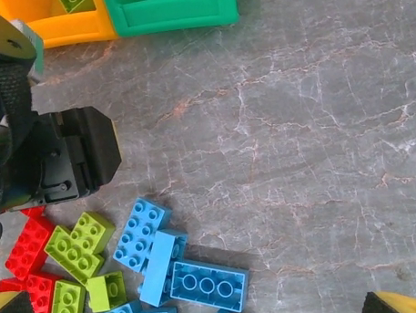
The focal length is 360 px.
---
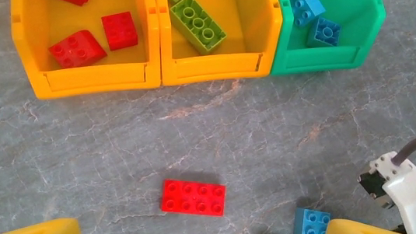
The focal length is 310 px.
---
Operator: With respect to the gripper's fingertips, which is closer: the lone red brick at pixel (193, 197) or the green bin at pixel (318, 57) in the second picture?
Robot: The lone red brick
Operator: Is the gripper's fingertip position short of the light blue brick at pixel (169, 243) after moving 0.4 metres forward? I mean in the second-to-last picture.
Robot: Nope
